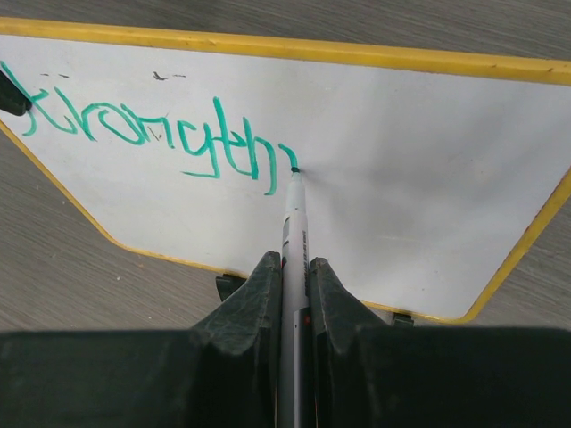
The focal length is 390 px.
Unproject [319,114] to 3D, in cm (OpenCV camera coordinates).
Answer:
(1.3, -3.8, 15.0)

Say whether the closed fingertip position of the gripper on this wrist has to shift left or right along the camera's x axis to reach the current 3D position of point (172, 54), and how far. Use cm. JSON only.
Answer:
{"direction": "left", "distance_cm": 4.7}

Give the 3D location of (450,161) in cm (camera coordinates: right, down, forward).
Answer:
(6.5, -2.0, 14.8)

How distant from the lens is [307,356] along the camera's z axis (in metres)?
0.092

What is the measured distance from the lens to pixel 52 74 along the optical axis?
0.180 metres

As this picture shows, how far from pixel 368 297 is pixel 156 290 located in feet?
0.668

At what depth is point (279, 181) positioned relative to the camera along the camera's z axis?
19.4 cm

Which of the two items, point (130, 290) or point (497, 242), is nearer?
point (497, 242)

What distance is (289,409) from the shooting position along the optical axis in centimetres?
8.3

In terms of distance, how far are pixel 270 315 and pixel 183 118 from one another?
11.7 centimetres

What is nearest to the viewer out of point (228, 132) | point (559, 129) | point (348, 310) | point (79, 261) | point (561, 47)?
point (348, 310)

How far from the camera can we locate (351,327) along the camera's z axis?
0.261 feet

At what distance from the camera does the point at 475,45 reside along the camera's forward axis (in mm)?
280

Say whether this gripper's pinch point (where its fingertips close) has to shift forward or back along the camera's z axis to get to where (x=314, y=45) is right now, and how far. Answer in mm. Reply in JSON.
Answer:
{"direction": "back", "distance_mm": 22}

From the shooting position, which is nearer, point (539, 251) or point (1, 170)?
point (539, 251)

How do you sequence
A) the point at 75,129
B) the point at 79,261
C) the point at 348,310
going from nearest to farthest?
the point at 348,310 → the point at 75,129 → the point at 79,261

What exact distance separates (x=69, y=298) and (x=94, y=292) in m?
0.032

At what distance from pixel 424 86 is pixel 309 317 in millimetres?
83

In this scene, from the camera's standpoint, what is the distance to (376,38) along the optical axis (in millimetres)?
300

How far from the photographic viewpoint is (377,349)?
0.035 m

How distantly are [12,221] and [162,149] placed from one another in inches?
12.08

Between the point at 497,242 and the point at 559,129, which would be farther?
the point at 497,242

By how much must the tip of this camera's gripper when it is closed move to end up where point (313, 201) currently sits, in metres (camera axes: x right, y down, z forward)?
(0.010, -0.027, 0.050)

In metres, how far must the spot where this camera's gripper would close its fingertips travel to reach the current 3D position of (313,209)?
0.061

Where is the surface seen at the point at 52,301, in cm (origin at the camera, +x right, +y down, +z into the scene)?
(-23.9, 9.0, 40.5)

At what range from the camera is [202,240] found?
283 millimetres

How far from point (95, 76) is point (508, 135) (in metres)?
0.169
